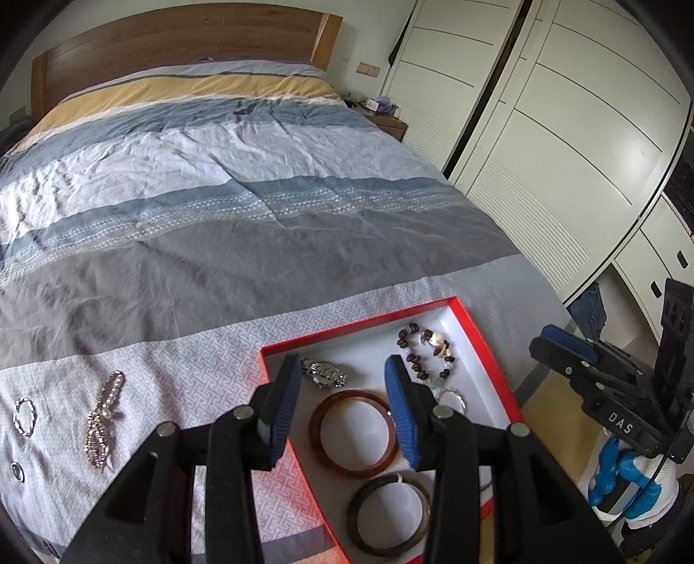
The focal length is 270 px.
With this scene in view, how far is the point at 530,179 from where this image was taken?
896 mm

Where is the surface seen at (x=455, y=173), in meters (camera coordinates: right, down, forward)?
(0.612, -0.649, 1.261)

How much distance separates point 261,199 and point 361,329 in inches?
9.58

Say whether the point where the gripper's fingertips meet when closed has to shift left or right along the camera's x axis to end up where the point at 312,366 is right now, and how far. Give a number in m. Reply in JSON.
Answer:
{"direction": "left", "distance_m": 0.026}

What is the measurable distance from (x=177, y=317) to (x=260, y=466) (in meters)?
0.20

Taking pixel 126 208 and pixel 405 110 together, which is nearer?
pixel 126 208

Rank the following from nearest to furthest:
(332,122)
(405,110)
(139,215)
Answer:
(139,215) < (332,122) < (405,110)

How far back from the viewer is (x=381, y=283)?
300 millimetres

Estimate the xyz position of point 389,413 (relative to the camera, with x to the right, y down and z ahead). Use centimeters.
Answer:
(3.8, 9.9, 20.0)

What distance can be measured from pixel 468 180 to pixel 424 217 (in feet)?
3.36

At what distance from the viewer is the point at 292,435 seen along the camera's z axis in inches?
7.04

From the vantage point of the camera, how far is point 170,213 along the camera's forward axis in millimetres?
291

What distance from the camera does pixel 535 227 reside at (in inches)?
37.15

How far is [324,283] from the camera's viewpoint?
10.97 inches

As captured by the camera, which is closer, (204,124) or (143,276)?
(143,276)

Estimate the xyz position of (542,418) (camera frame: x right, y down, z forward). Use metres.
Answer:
(0.251, 0.159, 0.237)

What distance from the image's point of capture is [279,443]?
2.91 inches

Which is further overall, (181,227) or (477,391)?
(181,227)

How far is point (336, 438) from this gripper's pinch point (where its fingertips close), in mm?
99

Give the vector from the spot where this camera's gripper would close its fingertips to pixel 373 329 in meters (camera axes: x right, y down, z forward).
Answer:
(0.027, -0.001, 0.107)

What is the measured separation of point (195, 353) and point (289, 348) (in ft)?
0.28

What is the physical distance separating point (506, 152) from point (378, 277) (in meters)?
1.17

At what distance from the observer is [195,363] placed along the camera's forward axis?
0.19 m

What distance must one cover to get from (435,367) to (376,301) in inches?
3.65

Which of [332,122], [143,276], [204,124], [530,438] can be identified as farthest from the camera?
[332,122]

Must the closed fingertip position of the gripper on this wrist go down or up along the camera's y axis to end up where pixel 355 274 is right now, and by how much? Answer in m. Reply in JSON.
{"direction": "up", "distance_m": 0.055}

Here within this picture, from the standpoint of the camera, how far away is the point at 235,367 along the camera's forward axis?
0.20 m
